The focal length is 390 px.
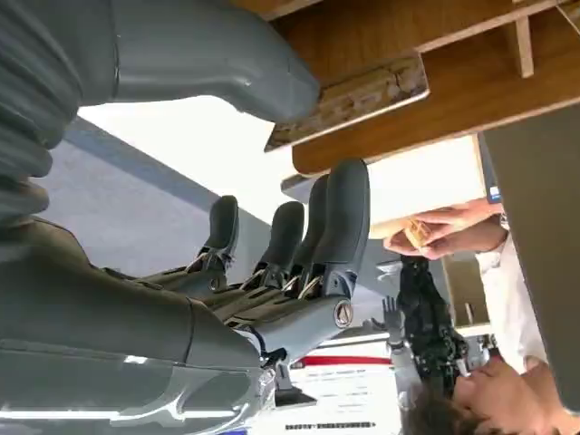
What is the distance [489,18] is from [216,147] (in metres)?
0.30

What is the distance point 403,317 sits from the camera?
1933 millimetres

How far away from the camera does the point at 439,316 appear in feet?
6.58

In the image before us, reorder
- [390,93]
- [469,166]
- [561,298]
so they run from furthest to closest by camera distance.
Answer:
[469,166] → [561,298] → [390,93]

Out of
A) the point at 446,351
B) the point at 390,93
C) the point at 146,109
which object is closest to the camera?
the point at 390,93

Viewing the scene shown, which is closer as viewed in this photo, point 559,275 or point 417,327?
point 559,275

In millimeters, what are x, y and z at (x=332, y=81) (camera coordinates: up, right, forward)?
(49, 15, 142)

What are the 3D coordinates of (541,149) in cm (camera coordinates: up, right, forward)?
(4.6, 17.2, 25.7)

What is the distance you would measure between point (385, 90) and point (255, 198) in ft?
1.25

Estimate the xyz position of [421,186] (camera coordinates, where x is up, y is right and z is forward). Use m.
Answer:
(0.040, 0.169, 0.493)

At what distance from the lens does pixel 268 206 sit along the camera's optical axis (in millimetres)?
517

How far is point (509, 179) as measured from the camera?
25.5 centimetres

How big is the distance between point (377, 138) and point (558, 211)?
149 millimetres

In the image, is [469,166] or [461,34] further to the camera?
[469,166]

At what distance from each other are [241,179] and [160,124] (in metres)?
0.12

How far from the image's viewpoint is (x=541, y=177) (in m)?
0.24

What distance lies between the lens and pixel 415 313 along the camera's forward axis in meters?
1.95

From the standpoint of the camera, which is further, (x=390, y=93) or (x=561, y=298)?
(x=561, y=298)

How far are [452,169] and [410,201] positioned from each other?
9.1 cm

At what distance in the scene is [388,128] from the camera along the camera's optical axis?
15.6 centimetres

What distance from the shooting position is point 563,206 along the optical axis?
227 millimetres

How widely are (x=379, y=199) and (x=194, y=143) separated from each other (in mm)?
255

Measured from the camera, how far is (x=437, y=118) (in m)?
0.15
